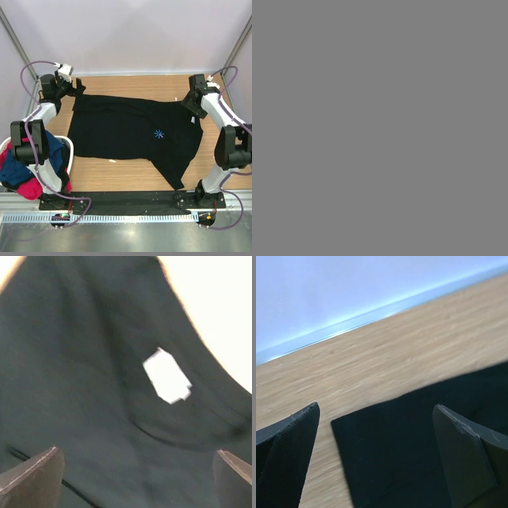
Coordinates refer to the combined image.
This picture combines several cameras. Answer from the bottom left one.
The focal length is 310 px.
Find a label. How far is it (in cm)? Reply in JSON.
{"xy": [166, 376], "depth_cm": 23.8}
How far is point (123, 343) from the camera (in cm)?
23.4
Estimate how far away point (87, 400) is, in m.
0.249
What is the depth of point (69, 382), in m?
0.246
